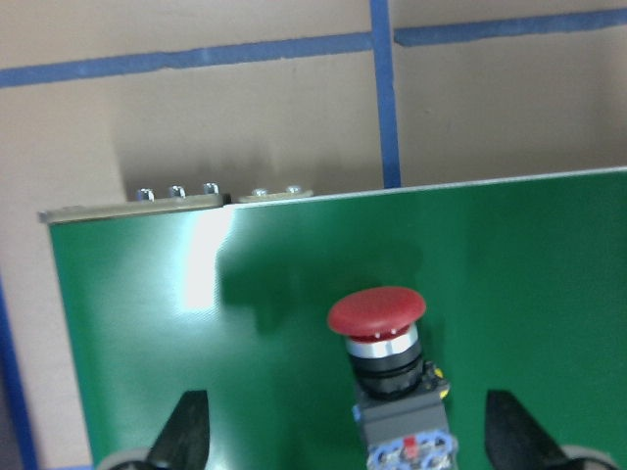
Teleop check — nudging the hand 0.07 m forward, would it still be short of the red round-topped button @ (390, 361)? Nope.
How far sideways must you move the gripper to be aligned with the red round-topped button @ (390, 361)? Right 18 mm.
